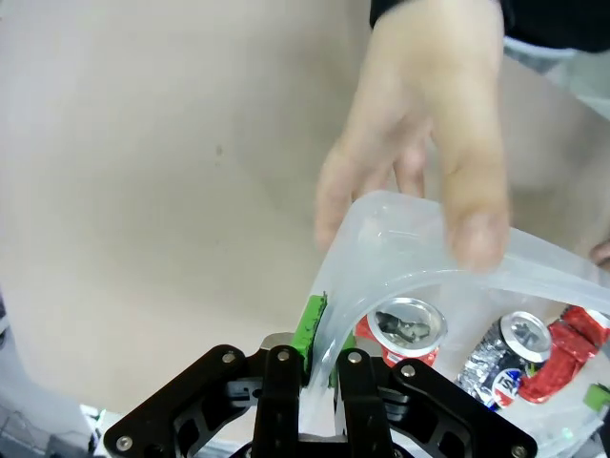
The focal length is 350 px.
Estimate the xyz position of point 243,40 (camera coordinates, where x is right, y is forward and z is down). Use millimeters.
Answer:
(-55, 275, -174)

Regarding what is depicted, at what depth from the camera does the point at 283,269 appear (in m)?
0.358

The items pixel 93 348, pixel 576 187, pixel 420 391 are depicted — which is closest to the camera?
pixel 420 391

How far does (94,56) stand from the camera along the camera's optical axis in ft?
0.880

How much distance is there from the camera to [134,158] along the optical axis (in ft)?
1.016

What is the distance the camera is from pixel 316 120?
305 mm

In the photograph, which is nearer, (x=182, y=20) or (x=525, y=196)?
(x=182, y=20)

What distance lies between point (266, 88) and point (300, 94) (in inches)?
1.25

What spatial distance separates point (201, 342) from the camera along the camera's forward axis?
0.390 metres

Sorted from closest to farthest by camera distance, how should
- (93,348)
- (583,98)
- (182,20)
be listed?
1. (182,20)
2. (583,98)
3. (93,348)

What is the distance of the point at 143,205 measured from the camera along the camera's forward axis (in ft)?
1.074

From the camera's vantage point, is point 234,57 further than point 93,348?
No

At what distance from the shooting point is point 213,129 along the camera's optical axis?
11.97 inches

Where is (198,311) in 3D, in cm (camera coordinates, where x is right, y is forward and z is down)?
(-12.1, 37.4, 8.8)

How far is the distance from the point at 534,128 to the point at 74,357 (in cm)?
66.1

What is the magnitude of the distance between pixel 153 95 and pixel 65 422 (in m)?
2.340

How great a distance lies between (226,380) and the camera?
103 millimetres

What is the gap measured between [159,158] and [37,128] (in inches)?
6.38

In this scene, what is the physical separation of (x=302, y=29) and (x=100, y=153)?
0.763ft

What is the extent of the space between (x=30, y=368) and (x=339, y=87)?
0.617 m

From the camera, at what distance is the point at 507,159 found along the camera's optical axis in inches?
12.70

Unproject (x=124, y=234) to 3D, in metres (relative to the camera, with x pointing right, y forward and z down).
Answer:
(-0.194, 0.338, 0.000)

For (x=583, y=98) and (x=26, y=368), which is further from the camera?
(x=26, y=368)
